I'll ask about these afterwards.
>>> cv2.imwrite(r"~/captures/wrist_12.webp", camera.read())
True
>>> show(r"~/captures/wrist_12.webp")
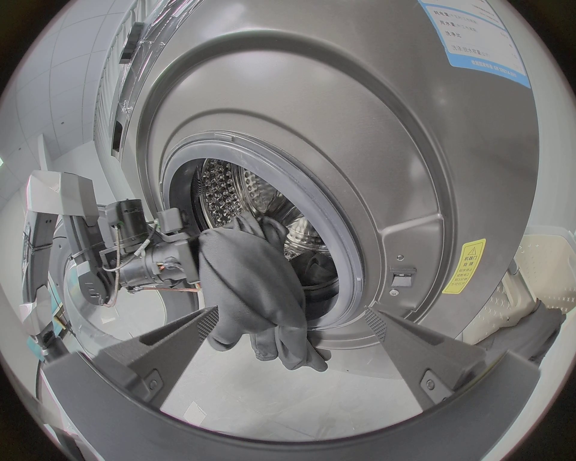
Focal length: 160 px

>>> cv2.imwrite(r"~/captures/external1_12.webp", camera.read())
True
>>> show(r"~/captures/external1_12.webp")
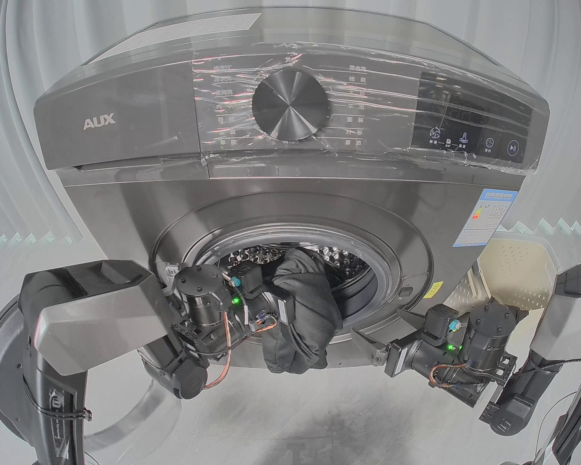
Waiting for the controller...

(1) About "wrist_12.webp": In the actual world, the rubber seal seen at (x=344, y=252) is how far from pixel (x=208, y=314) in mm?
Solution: 103 millimetres
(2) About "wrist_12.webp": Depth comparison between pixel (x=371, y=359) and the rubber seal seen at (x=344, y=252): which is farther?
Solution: pixel (x=371, y=359)
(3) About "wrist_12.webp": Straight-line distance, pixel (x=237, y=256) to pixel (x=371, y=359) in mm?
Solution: 312 millimetres
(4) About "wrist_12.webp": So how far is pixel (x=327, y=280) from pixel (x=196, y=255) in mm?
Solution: 238 millimetres
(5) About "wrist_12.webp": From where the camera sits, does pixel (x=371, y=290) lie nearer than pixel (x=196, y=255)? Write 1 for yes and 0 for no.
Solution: 1
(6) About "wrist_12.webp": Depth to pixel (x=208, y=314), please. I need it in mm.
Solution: 84 millimetres
